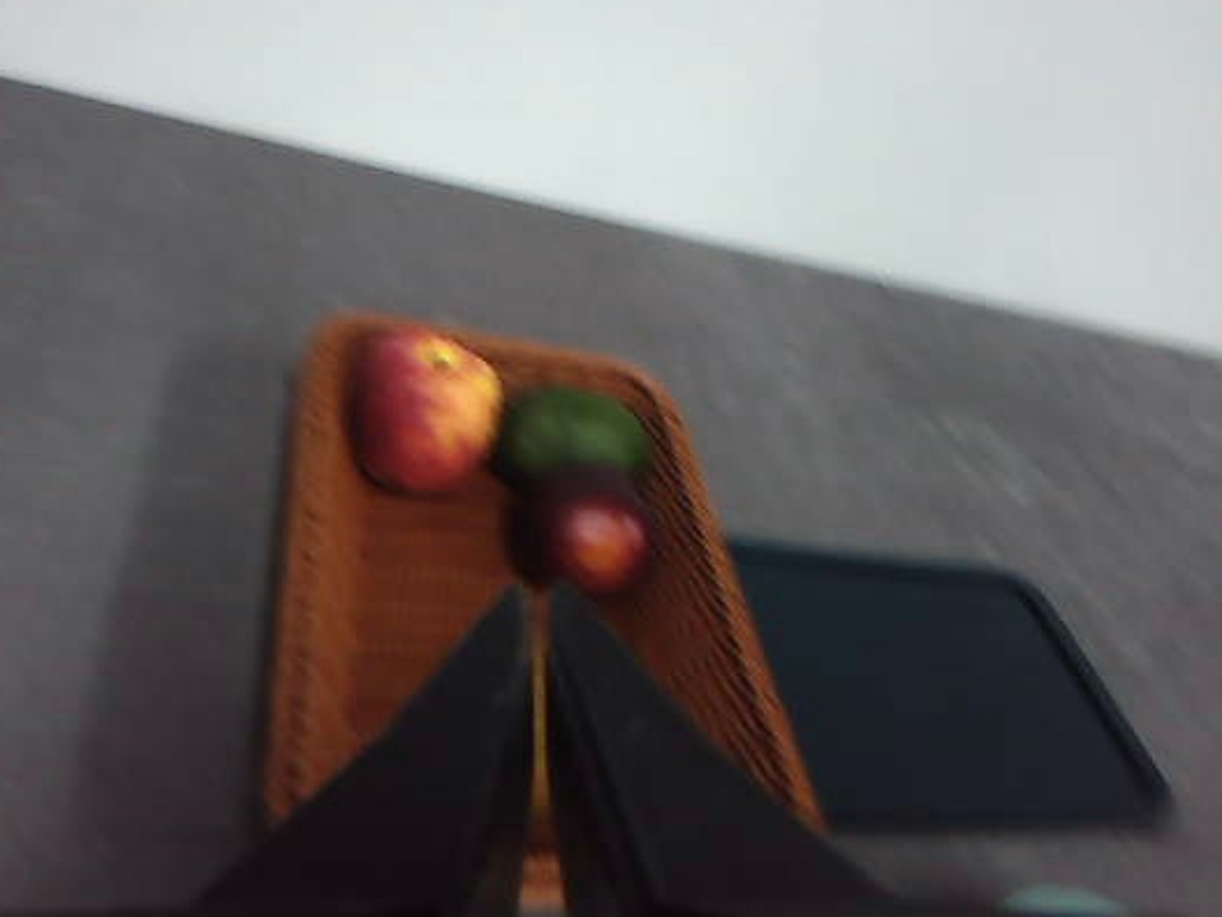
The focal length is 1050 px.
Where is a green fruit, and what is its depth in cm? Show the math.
Location: (556, 429)
Endpoints: (501, 435), (642, 426)
Size in pixels = √((642 − 501)² + (435 − 426)²) = 141 px
Actual size ≈ 7.1 cm
Distance from the camera = focal length × actual size / size in pixels = 1050 × 7.1 / 141 = 52.9 cm
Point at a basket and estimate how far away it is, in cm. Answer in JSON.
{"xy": [392, 575], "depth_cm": 46.9}
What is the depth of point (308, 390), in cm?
47.3
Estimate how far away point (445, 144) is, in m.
0.79
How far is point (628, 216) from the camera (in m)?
0.86
